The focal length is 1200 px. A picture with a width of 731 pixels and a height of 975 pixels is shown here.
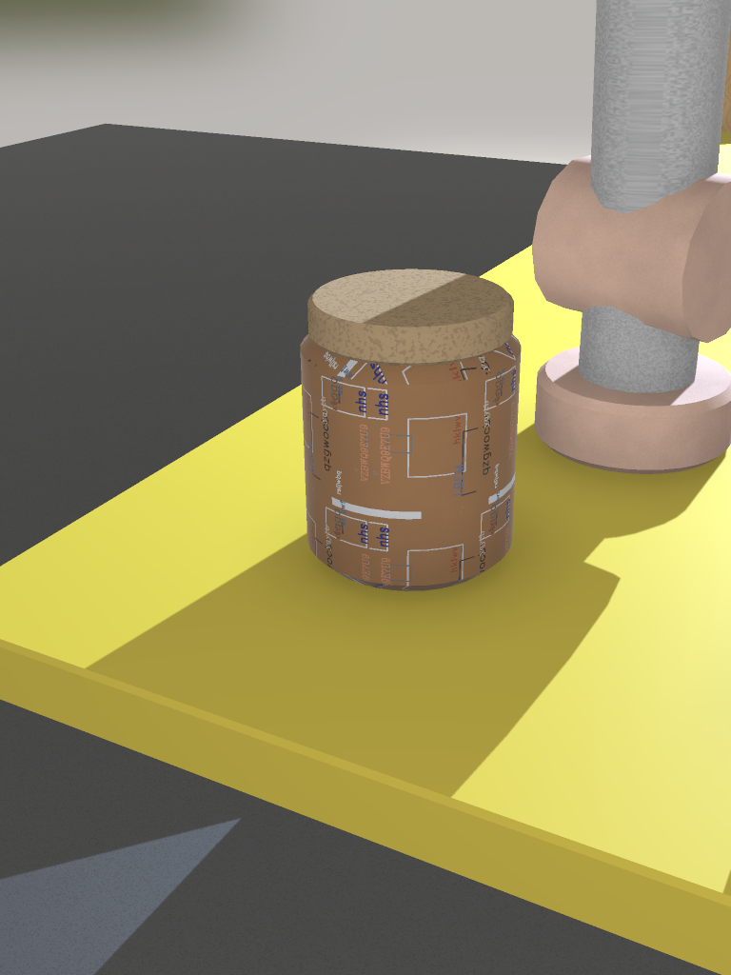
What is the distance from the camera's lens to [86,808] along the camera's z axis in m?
1.51

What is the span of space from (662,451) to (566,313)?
0.25 meters

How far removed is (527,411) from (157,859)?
3.216 feet

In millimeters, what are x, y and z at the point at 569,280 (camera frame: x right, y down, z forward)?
(97, -98, 567)

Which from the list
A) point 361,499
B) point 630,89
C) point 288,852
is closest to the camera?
point 361,499

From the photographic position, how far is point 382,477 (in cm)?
45.2

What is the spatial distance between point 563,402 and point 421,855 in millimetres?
262

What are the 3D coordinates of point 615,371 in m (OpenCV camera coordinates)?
(0.120, -0.055, 0.574)

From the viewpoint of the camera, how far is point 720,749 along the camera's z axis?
15.24 inches

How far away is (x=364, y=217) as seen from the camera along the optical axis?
4.34m

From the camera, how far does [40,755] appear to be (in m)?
1.61

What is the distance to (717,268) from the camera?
54.2 cm

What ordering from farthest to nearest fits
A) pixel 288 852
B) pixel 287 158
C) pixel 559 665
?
pixel 287 158 > pixel 288 852 > pixel 559 665

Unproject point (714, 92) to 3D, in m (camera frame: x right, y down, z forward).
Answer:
(0.150, -0.170, 0.517)

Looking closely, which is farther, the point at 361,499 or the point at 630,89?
the point at 630,89

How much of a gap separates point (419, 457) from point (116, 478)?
6.579 feet

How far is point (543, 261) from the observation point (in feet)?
1.88

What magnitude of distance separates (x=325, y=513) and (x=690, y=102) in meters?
0.24

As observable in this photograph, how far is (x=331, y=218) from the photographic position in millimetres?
4337

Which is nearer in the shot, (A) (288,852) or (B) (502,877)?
(B) (502,877)

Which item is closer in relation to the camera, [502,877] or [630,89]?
[502,877]

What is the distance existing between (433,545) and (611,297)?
0.550 ft

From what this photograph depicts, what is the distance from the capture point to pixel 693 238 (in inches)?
20.40
